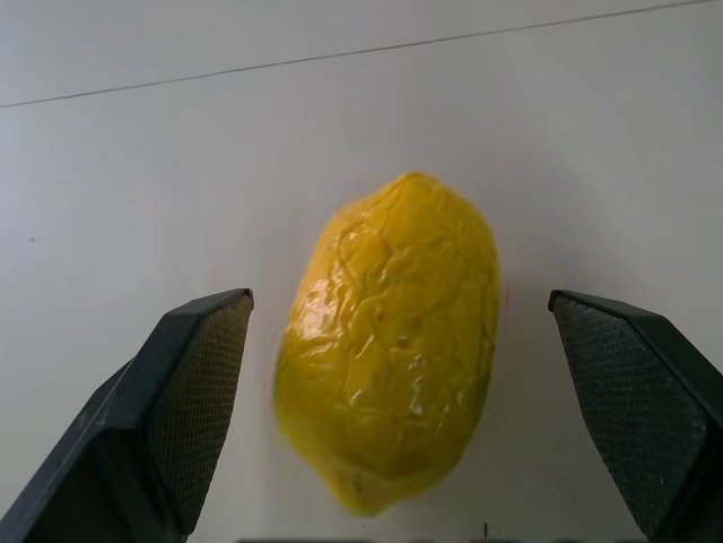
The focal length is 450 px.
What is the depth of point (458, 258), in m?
0.094
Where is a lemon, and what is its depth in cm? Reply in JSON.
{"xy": [390, 339], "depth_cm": 8.3}
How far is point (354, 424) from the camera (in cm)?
7.9
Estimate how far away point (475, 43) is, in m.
0.198
